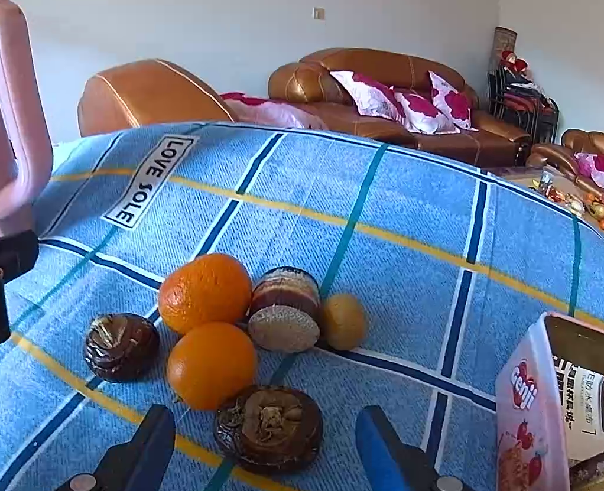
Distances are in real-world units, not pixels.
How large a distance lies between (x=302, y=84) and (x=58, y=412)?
2.269m

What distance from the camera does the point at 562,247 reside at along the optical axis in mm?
203

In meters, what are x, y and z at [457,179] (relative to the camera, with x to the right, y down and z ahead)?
(0.109, -0.050, 0.238)

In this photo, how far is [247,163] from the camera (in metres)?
0.260

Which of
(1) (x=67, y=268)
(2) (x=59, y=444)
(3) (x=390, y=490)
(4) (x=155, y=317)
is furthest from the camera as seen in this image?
(1) (x=67, y=268)

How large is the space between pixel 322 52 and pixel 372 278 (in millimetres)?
2524

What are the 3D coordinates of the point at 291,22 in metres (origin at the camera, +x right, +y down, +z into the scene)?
(-0.029, -1.547, 2.151)

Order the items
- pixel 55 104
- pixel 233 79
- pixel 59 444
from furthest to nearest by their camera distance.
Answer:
pixel 233 79 → pixel 55 104 → pixel 59 444

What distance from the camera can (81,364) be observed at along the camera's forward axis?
0.496 ft

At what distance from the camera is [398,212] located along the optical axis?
22.8 cm

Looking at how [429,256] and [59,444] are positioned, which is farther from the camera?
[429,256]

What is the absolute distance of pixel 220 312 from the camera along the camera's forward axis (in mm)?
157

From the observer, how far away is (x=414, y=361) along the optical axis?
0.563 feet

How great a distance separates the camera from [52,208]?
0.273m

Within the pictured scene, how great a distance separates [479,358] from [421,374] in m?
0.040

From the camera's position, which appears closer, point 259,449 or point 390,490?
point 390,490

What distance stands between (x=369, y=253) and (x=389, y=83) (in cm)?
253.8

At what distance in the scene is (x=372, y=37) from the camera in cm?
251.7

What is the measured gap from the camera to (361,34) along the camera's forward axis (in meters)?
2.462

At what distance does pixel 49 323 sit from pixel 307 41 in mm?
2602

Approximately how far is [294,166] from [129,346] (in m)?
0.167

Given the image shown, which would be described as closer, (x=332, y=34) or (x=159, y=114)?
(x=159, y=114)

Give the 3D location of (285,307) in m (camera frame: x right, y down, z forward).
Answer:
(-0.007, 0.027, 0.158)
